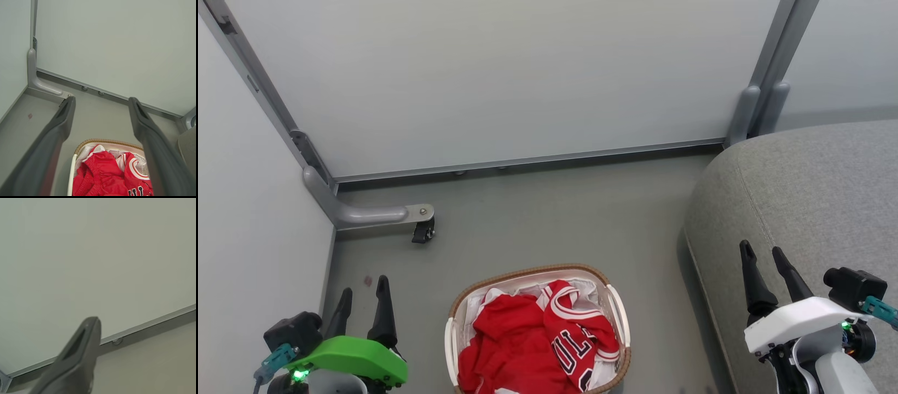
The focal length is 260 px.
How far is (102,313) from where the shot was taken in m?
0.749

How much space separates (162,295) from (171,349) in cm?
16.3

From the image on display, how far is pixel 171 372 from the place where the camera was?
2.185 ft

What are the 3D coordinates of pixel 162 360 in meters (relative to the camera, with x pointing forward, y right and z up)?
(0.712, 0.183, -0.183)

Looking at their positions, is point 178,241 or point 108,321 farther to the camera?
point 108,321

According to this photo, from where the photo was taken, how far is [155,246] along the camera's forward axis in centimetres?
62.4

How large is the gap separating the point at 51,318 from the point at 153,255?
1.134 feet

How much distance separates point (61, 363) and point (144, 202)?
21.60 inches

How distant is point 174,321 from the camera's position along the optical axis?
807mm

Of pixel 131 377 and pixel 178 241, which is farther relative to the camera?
pixel 131 377

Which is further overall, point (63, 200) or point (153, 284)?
point (153, 284)

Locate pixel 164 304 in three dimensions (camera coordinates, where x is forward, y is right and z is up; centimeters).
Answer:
(71.6, 18.8, -2.6)

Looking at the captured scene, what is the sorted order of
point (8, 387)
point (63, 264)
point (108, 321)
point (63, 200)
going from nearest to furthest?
1. point (63, 200)
2. point (63, 264)
3. point (108, 321)
4. point (8, 387)

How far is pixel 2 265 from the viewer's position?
2.288ft

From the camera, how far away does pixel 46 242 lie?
0.650 meters

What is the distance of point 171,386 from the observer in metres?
0.630

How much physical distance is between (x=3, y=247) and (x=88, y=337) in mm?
624

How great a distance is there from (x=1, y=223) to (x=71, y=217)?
159mm

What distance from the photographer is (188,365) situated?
0.648m

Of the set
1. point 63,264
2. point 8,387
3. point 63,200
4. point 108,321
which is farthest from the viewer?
point 8,387

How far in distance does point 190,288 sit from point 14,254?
45.8cm

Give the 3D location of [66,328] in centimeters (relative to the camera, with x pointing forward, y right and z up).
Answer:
(79.6, -9.1, -9.7)

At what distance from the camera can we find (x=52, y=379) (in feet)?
0.266
